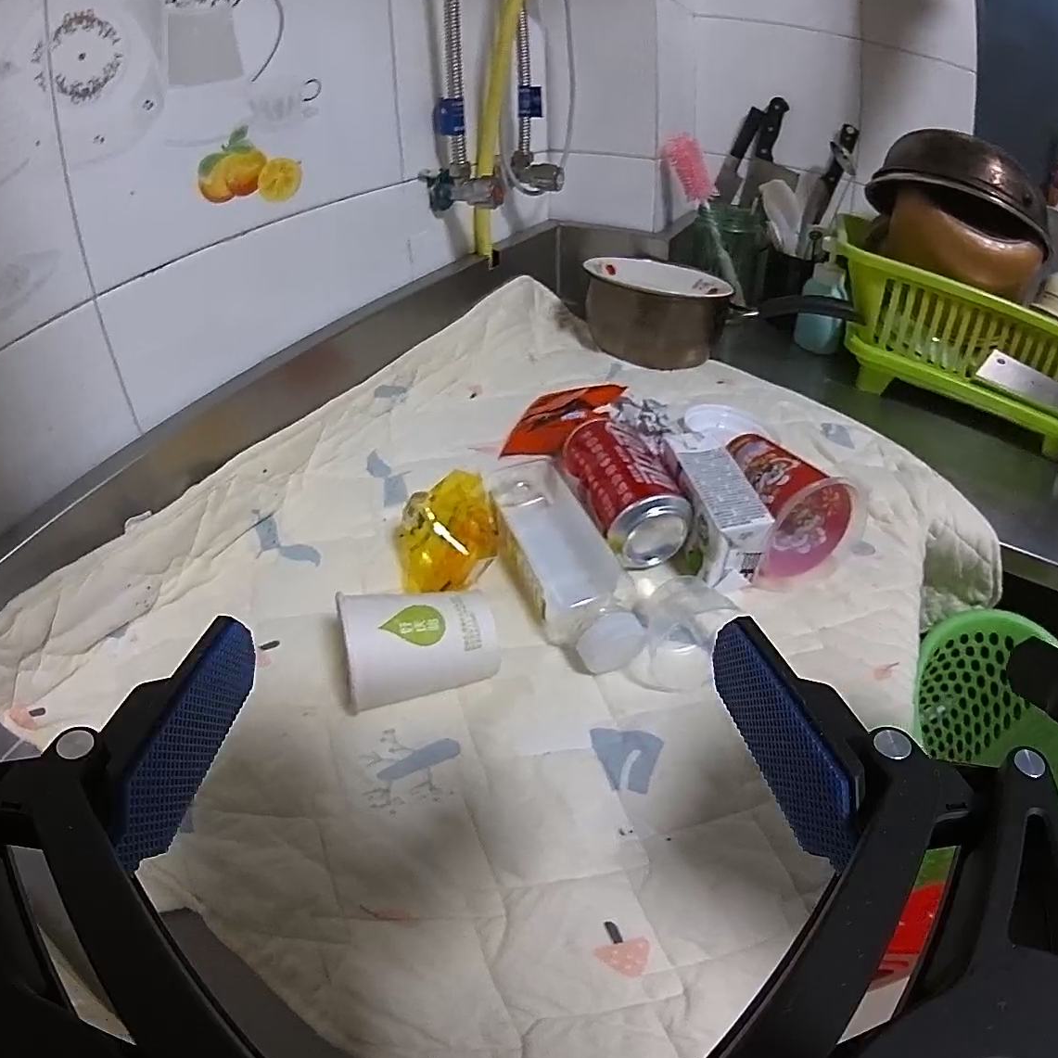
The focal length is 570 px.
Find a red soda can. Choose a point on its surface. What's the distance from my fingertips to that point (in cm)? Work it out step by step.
Where the fingertips would meet: at (483, 610), depth: about 13.1 cm
Red soda can: at (630, 491), depth: about 36.6 cm
Forward = object depth - fingertip depth = 36.6 - 13.1 = 23.5 cm
Right of the fingertips: about 9.5 cm
Down from the fingertips: about -1.5 cm
Straight-line distance = sqrt(forward^2 + right^2 + down^2) = sqrt(23.5^2 + 9.5^2 + (-1.5)^2) = 25.4 cm
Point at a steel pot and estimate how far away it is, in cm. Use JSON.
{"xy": [656, 315], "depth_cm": 59.9}
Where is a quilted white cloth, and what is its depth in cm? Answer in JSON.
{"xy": [553, 864], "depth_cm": 23.3}
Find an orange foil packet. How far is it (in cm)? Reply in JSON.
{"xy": [553, 416], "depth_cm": 47.7}
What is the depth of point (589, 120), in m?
0.678
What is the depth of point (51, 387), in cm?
28.8
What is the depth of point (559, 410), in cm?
47.9
